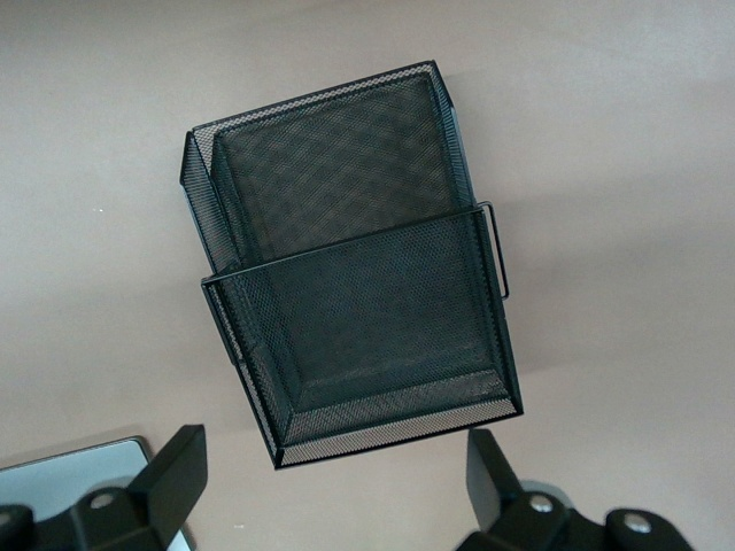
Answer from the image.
claw tip to the basket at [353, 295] distance: 14.9 inches.
